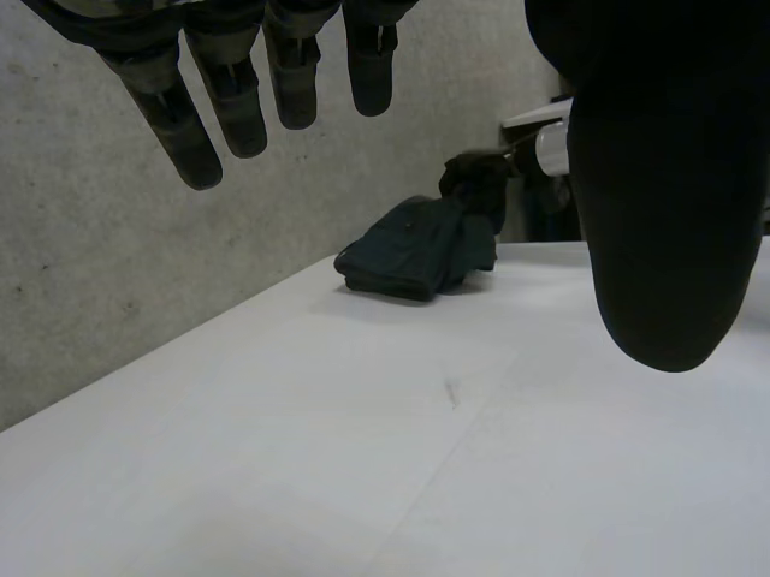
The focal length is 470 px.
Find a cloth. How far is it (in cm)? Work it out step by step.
Location: (421, 249)
Endpoints: (378, 293), (504, 187)
Apparent span = √((504 - 378)² + (293 - 187)²) = 165 px
Actual span ≈ 23.0 cm
Depth = focal length · actual span / apparent span = 470 · 23.0 / 165 = 65.5 cm
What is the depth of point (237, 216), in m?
0.833
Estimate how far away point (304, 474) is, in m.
0.362
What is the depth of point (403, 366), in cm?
48.6
